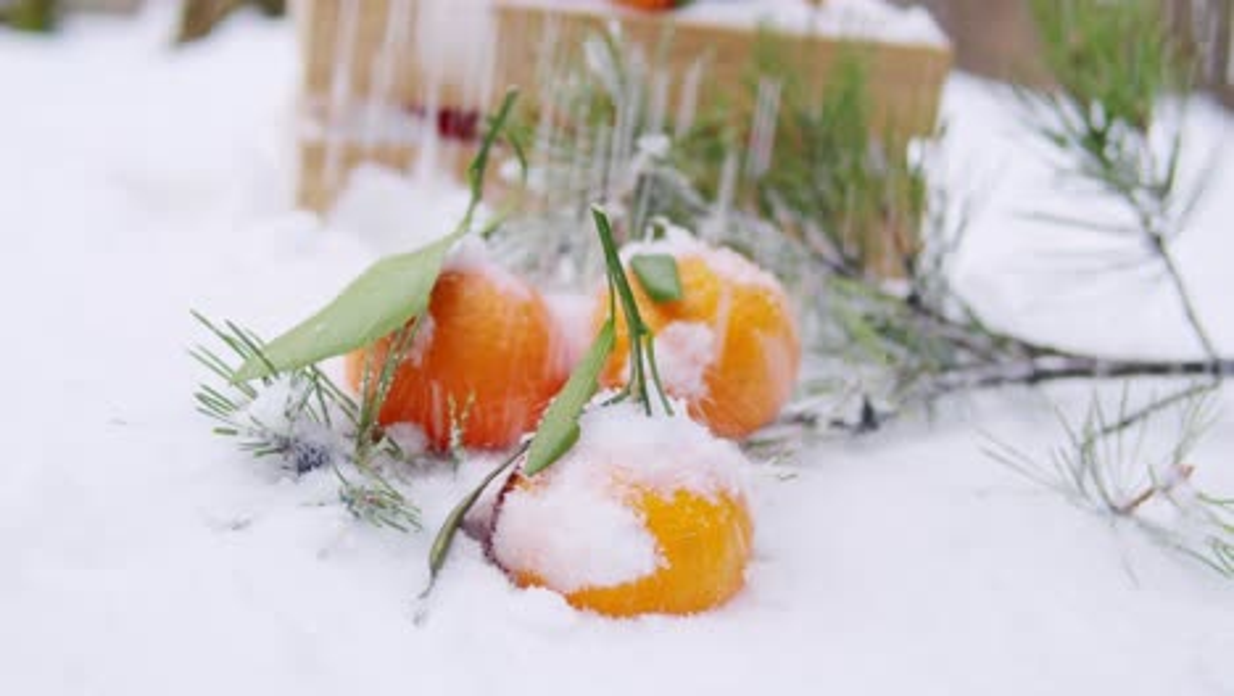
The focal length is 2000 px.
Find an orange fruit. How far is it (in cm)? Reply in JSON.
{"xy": [652, 515], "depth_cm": 47.7}
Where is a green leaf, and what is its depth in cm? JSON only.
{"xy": [357, 312], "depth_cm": 51.9}
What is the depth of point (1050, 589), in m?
0.515
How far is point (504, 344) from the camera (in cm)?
53.9
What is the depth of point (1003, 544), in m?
0.541
